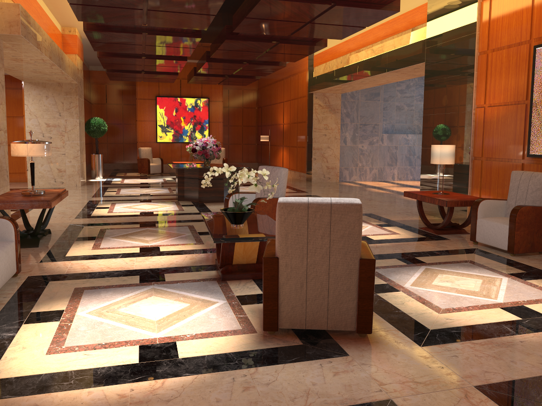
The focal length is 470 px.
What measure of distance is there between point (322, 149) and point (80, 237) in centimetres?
931

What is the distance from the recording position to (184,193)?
9947 millimetres

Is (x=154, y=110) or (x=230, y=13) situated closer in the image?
(x=230, y=13)

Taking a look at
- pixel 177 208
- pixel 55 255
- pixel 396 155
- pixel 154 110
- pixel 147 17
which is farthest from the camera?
pixel 154 110

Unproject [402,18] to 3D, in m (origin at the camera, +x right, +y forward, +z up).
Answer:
(2.60, 9.32, 3.29)

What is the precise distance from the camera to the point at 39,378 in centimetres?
261

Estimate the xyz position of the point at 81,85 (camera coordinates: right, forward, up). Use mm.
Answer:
(-5311, 13128, 2771)

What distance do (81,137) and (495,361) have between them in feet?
40.6

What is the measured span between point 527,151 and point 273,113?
1264cm

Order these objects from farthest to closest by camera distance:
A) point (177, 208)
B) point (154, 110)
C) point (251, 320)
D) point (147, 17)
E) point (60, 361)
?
1. point (154, 110)
2. point (177, 208)
3. point (147, 17)
4. point (251, 320)
5. point (60, 361)

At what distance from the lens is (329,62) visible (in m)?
13.0

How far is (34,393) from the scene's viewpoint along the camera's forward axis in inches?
96.7

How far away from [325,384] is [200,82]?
14.9 m

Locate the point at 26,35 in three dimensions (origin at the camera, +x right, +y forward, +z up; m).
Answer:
(-3.55, 6.80, 2.16)

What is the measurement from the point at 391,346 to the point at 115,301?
221cm

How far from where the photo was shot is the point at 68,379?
8.54 ft

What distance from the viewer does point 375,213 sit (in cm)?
850

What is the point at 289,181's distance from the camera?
14.7 metres

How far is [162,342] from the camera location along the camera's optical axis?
10.1 feet

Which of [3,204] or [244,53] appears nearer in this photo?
[3,204]

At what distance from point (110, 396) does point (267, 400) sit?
0.81 m

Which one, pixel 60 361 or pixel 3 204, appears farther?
pixel 3 204

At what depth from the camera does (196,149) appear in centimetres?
997
